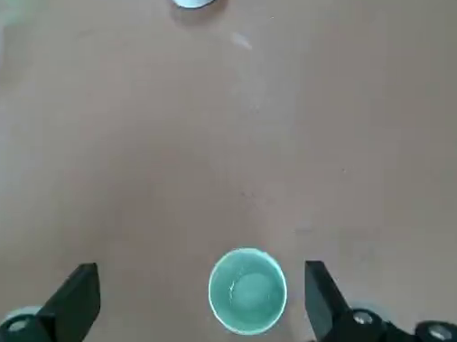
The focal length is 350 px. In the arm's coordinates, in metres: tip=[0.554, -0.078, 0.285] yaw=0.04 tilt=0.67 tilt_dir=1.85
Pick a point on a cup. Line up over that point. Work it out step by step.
Cup: at (247, 290)
Spot straight below the gripper: (261, 311)
Gap right in the picture ≈ -0.015 m
Gap up in the picture ≈ 0.024 m
Picture right, in the arm's axes = (cos(yaw), sin(yaw)) = (cos(0.04), sin(0.04)) = (0.999, 0.040)
Picture up, in the arm's axes = (-sin(yaw), cos(yaw)) = (-0.040, 0.999)
Move = gap right × picture right + gap up × picture up = -0.015 × (0.999, 0.040) + 0.024 × (-0.040, 0.999) = (-0.016, 0.023) m
Goal = tip + move = (0.554, -0.078) + (-0.016, 0.023) = (0.538, -0.055) m
Distance to move = √((-0.016)² + 0.023²) = 0.028 m
Already lined up (within 0.02 m)? 0.028 ≥ 0.02, so no
